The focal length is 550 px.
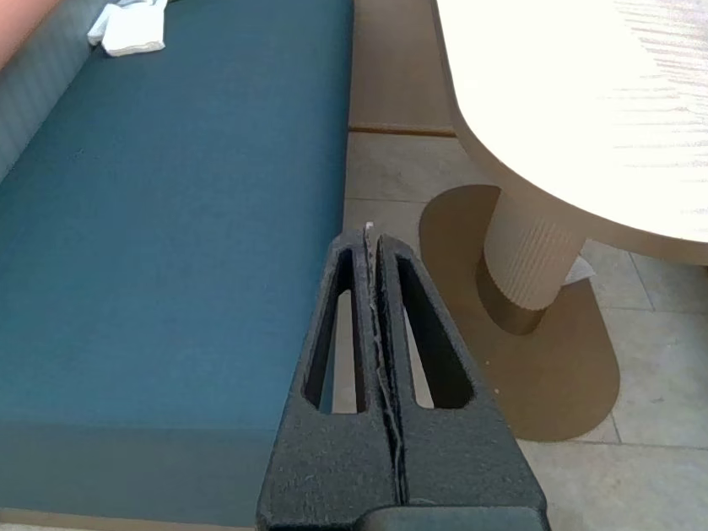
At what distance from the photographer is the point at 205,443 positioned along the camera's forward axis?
551 mm

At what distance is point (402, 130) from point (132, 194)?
1120mm

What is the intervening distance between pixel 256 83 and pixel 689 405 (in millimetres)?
1079

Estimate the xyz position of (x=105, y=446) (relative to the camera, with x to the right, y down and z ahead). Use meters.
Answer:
(-0.264, 0.192, 0.561)

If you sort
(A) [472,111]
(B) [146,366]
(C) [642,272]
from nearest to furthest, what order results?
(A) [472,111] < (B) [146,366] < (C) [642,272]

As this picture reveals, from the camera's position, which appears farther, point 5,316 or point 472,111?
point 5,316

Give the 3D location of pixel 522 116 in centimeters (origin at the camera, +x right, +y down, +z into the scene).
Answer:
(13.0, -11.5, 43.6)

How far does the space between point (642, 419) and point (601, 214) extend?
95.1cm

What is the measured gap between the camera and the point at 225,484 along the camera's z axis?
63.8 cm

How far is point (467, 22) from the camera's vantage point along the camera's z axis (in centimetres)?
54.3

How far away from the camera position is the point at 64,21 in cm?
95.1

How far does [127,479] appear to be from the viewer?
2.082ft

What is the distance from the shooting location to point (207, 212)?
738mm

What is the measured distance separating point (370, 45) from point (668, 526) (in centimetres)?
129.6

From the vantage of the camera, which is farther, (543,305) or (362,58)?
(362,58)

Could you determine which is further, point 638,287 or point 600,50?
point 638,287

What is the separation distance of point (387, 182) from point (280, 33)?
1.903 ft

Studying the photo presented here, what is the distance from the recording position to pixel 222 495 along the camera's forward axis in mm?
664

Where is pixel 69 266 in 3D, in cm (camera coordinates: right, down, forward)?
(-35.4, 0.1, 65.8)

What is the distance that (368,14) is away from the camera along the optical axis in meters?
1.456

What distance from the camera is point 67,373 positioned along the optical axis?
1.830 feet

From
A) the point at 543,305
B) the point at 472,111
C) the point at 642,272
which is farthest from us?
the point at 642,272

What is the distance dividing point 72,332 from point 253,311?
20.3 centimetres
